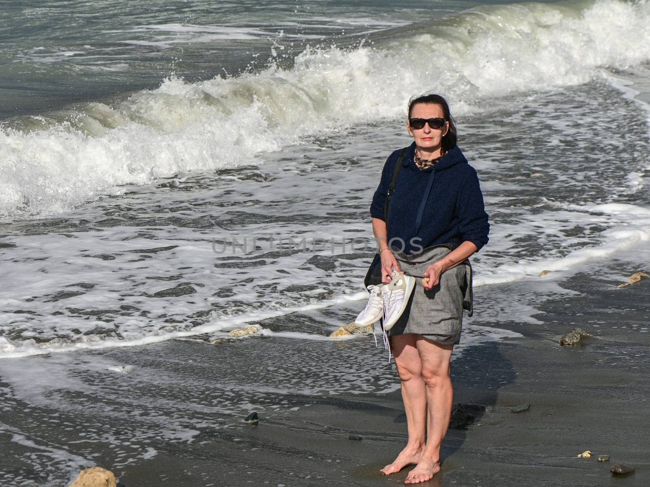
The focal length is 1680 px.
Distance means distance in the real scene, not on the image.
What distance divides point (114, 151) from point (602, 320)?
13.0 metres

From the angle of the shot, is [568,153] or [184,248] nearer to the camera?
[184,248]

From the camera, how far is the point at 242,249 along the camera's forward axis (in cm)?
1564

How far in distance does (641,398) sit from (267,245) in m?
7.47

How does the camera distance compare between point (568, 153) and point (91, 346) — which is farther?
point (568, 153)

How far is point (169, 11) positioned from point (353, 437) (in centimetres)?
4842

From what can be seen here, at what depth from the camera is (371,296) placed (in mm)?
7125

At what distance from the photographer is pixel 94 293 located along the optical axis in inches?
519

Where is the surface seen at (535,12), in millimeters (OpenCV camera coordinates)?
(6058, -6644, 48260)

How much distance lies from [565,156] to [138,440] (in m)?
15.8

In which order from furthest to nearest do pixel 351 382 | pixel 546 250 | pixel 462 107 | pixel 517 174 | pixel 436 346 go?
1. pixel 462 107
2. pixel 517 174
3. pixel 546 250
4. pixel 351 382
5. pixel 436 346

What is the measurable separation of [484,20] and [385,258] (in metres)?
38.9

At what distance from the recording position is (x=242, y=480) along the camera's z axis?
23.5 ft

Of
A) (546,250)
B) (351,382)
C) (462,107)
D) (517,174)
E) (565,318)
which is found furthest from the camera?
(462,107)

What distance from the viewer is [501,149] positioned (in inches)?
955

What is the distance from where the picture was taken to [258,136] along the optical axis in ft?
86.9

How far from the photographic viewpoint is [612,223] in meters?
16.8

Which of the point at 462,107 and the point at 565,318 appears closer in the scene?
the point at 565,318

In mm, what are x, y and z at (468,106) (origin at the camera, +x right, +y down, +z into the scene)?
(2816, -2703, 33051)

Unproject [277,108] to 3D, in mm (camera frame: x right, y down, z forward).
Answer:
(-875, -2494, 30987)

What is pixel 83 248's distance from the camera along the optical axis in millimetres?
15749

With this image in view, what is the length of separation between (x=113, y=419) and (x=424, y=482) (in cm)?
213

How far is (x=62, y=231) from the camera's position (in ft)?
56.0
